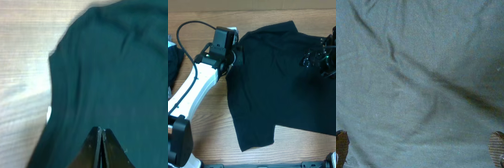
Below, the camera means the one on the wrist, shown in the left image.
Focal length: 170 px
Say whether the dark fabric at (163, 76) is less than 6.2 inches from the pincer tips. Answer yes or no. No
